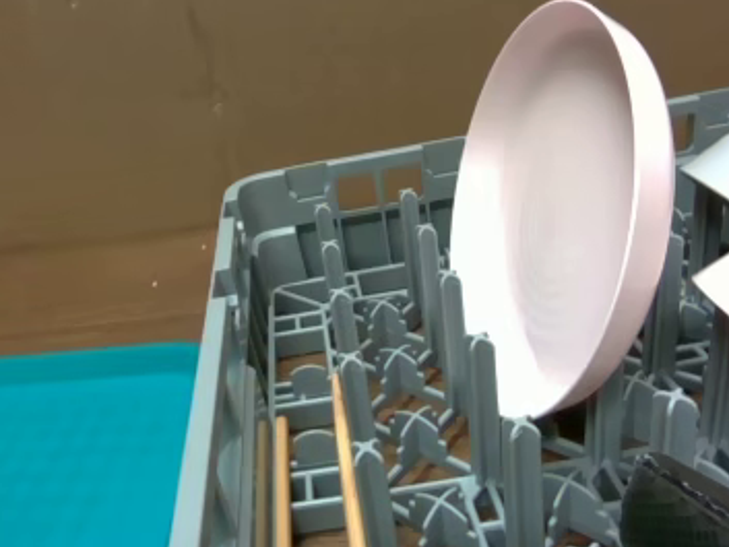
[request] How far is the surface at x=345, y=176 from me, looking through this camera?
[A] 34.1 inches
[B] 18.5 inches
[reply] B
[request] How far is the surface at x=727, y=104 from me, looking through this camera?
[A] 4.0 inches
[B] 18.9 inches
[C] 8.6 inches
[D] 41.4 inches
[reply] B
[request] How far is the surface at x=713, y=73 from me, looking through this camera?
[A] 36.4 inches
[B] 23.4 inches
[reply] B
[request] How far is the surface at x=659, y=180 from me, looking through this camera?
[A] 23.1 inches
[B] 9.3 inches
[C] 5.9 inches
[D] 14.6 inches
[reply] B
